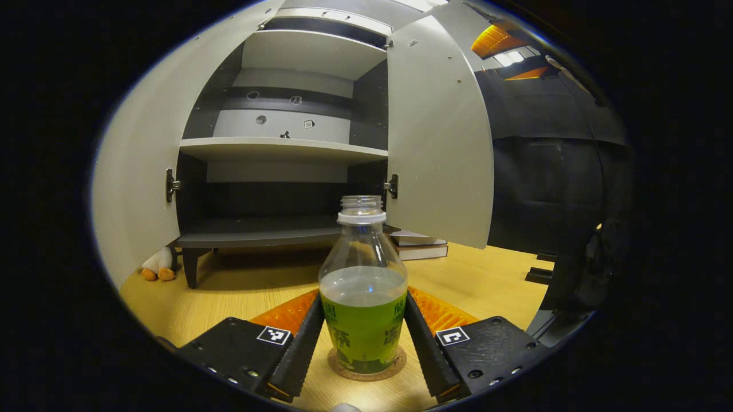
farther of point (319, 143) and point (341, 163) ... point (341, 163)
range to point (266, 135) ... 464 millimeters
further back: point (412, 79) or point (330, 180) ... point (330, 180)
depth to point (373, 305) ... 93 millimeters
